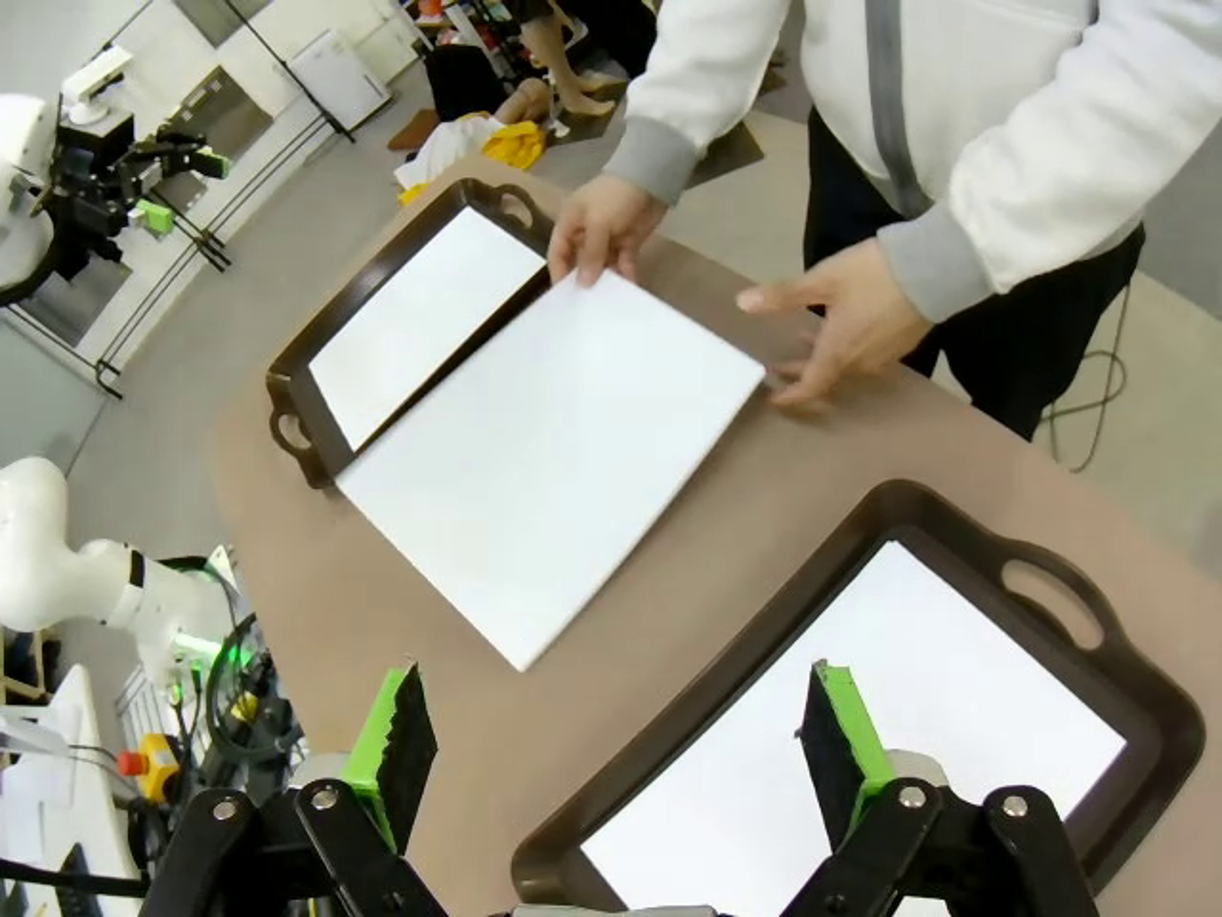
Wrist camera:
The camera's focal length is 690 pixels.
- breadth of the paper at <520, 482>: 0.308 meters
